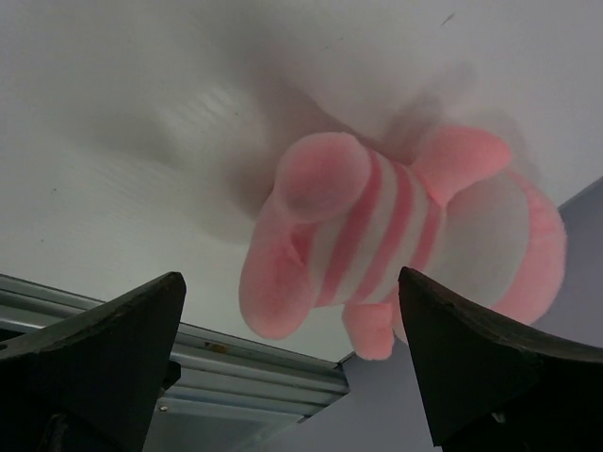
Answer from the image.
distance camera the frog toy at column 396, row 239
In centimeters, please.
17.2 cm
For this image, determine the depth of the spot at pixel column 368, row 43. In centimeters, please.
16.4 cm
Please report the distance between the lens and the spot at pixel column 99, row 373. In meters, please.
0.087 m
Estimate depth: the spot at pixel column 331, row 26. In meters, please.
0.155 m
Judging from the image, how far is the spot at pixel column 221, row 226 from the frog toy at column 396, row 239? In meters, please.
0.102 m
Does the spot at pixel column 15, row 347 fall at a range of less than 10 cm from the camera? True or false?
true
